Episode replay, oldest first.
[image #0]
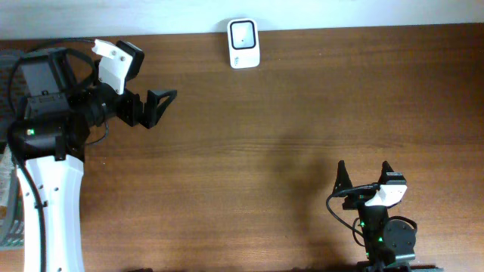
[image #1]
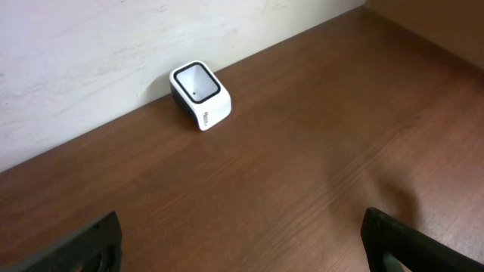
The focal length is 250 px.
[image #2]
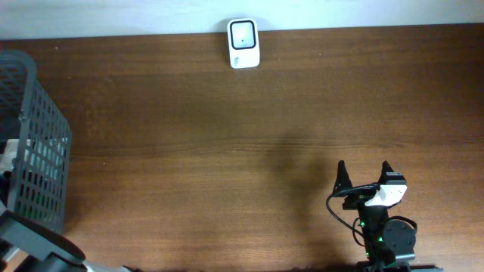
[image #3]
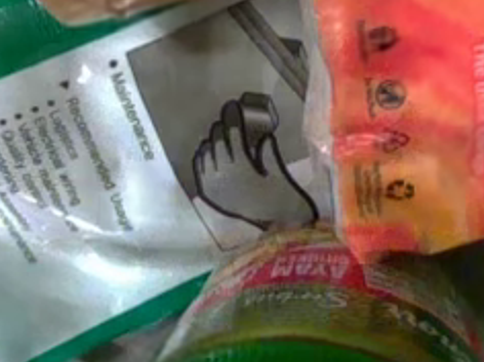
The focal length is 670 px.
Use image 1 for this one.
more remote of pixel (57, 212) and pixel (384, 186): Pixel (384, 186)
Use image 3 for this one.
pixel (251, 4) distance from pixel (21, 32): 4.6 centimetres
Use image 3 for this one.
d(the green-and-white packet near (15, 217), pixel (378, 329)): 8.7 centimetres
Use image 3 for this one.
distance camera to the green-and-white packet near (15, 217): 14.6 centimetres
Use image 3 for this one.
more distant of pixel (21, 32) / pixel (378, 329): Pixel (21, 32)
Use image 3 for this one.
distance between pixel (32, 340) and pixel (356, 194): 8.9 centimetres
